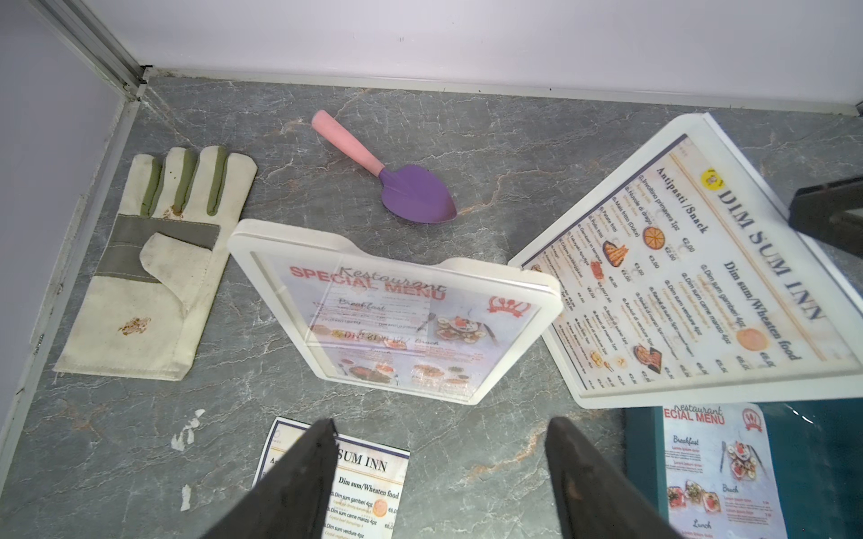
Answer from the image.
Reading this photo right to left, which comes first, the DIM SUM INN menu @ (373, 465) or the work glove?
The DIM SUM INN menu.

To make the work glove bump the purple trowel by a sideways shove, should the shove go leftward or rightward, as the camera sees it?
Rightward.

